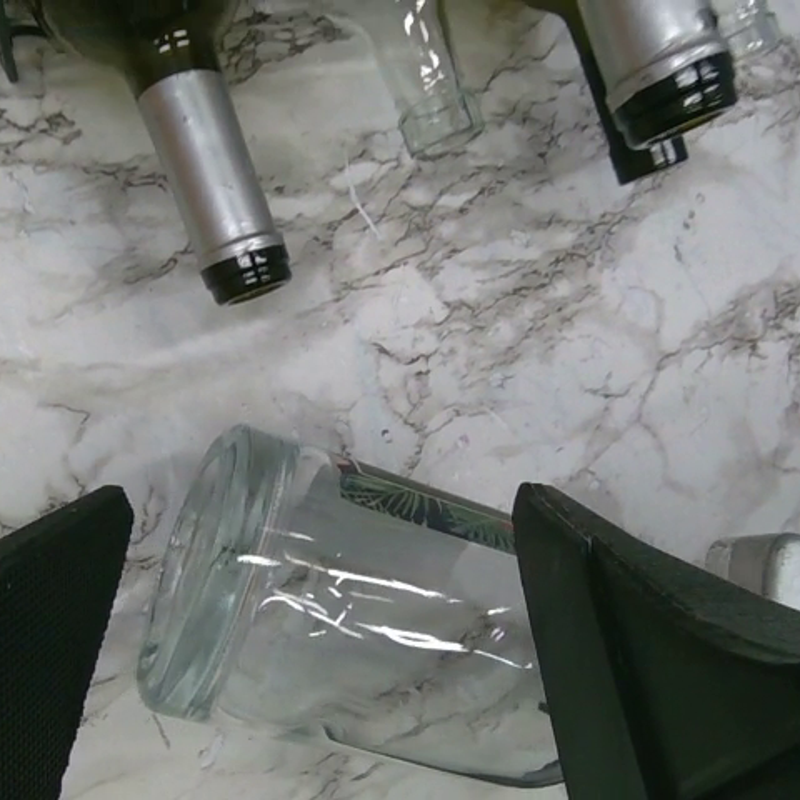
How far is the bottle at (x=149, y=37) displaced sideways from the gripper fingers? About 5.4 cm to the left.
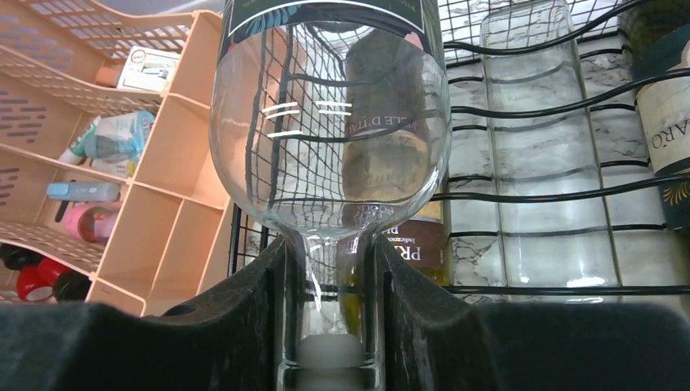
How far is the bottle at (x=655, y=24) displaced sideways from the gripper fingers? About 18.0 cm to the right.
